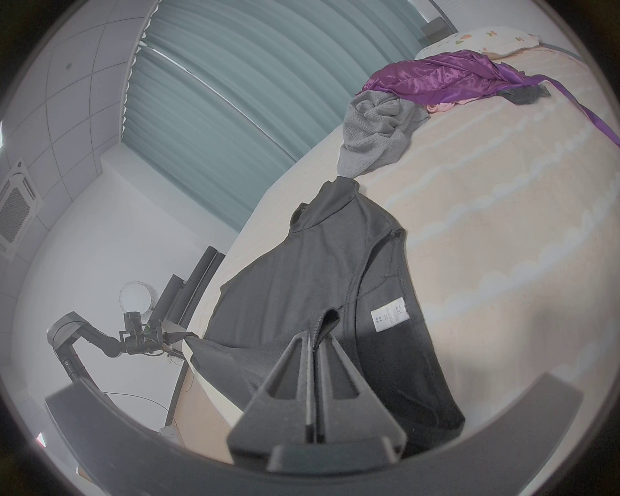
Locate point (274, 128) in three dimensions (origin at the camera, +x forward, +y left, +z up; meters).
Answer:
(1.327, 0.318, 1.106)

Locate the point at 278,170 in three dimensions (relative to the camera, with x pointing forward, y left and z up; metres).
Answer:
(1.675, 0.329, 0.827)

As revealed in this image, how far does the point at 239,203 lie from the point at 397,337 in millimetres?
2408

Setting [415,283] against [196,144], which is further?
[196,144]

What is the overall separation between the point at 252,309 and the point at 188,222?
2497 millimetres

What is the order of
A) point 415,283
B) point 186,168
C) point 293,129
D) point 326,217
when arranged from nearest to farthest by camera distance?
point 415,283
point 326,217
point 293,129
point 186,168

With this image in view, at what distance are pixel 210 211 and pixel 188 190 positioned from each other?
18.63 inches

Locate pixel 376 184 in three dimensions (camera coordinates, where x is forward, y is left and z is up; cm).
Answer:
(25.6, -11.2, 10.4)

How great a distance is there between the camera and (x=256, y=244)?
0.590 meters

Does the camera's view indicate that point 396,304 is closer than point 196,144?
Yes

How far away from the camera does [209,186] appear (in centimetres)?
200.2

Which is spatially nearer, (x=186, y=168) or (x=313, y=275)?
(x=313, y=275)

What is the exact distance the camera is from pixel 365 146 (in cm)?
26.9

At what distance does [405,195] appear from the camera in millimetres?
195

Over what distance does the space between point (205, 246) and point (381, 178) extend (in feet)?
8.457

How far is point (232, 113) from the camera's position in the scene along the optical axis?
122.8 centimetres

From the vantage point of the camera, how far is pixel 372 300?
0.497 ft

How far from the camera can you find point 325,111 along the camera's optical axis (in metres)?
1.152

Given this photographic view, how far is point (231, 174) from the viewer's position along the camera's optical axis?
1.808 m

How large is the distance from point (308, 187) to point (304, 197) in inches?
2.26

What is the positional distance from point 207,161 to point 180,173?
60.8 centimetres

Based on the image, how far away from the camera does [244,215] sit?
2.350m

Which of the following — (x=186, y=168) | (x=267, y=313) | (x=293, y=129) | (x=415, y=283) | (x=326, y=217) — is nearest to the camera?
(x=415, y=283)
